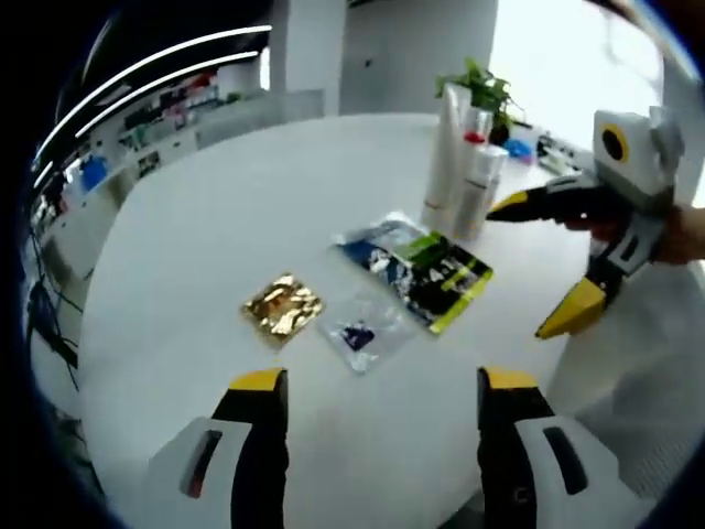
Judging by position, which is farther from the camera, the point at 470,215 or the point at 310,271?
the point at 470,215

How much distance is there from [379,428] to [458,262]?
191 millimetres

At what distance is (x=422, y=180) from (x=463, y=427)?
0.41m

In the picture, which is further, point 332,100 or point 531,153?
point 332,100

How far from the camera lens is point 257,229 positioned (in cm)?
28.6

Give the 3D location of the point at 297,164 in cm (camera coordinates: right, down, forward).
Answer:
(-16.9, -23.3, 45.6)

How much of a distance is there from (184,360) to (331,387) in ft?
0.47

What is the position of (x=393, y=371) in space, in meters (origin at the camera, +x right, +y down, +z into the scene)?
(0.014, 0.079, 0.171)

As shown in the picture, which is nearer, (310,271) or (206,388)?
(206,388)

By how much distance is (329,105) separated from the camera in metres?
2.26

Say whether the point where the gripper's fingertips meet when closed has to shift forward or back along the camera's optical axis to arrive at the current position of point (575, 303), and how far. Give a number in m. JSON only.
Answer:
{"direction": "back", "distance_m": 0.027}

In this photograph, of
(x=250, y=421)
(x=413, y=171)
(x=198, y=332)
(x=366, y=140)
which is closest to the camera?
(x=250, y=421)

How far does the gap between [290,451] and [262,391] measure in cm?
8.6

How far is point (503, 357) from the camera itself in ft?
0.59

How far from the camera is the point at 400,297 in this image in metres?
0.22

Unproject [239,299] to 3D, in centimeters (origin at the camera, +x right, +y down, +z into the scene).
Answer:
(-13.6, 2.8, 20.6)

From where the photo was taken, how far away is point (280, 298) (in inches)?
8.35

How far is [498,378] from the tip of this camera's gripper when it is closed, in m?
0.07

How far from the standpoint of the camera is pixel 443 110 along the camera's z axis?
0.20 m

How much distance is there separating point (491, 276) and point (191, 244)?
0.40 meters

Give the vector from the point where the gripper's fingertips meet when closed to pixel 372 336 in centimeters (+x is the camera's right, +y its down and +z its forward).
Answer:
(0.1, 0.5, 6.7)

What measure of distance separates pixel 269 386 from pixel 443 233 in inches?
10.74

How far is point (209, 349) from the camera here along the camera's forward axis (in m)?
0.16

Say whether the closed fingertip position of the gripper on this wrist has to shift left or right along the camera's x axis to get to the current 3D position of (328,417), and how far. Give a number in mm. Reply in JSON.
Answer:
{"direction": "left", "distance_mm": 31}

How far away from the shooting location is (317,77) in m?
1.89

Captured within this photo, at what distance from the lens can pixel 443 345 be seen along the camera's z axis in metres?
0.19

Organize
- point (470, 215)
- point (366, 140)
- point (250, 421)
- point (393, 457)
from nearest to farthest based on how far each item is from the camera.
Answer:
point (250, 421)
point (393, 457)
point (470, 215)
point (366, 140)
